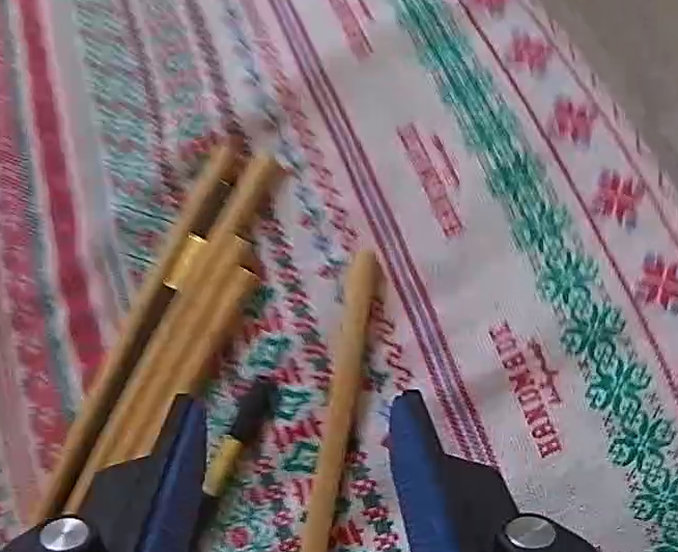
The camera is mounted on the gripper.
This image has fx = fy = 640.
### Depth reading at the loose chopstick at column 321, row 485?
0.186m.

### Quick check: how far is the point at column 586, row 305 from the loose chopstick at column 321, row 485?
0.094m.

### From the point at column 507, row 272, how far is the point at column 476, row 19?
0.091m.

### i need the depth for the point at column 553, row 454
0.171m.

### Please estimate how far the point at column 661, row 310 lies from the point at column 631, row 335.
0.012m.

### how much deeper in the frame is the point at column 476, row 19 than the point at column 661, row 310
0.039m.

